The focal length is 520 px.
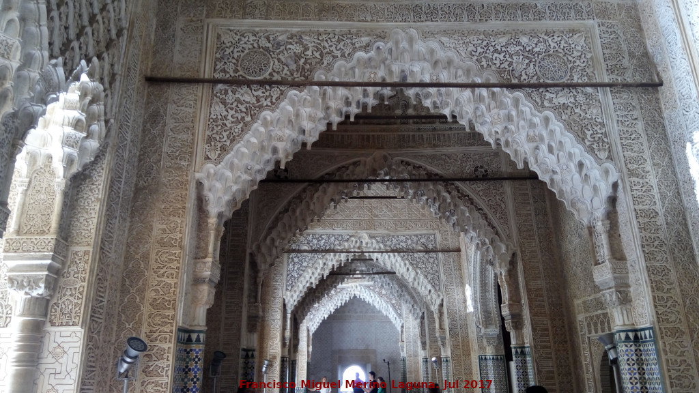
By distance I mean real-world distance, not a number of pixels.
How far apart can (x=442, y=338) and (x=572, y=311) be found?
197 inches

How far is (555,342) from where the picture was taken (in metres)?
7.12

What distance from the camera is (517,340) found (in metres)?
7.51

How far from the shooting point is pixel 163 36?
529cm

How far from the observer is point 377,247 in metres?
10.8

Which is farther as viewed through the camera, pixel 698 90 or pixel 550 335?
pixel 550 335

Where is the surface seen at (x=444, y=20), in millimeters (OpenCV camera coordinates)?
(991, -1829, 5414)

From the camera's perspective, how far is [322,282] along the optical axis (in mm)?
13742

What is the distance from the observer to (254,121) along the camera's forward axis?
5016 millimetres

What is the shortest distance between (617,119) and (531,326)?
10.9 feet

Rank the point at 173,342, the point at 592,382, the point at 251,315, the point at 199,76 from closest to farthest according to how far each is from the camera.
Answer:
the point at 173,342 < the point at 199,76 < the point at 592,382 < the point at 251,315

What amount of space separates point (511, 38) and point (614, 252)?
237 cm

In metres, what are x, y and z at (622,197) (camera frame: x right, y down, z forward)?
(2.55, 0.01, 4.85)

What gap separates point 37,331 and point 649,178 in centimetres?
527

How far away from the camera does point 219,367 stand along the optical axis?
615 centimetres

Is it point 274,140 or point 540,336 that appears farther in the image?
point 540,336

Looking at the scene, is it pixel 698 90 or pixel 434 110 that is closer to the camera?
pixel 698 90

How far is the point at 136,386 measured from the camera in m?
4.18

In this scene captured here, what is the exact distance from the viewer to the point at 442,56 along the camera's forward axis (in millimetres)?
5348

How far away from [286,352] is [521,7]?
337 inches

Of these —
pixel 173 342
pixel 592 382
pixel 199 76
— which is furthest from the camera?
pixel 592 382

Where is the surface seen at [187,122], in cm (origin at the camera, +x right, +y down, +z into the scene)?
(-156, -71, 500)

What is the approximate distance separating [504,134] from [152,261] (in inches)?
147
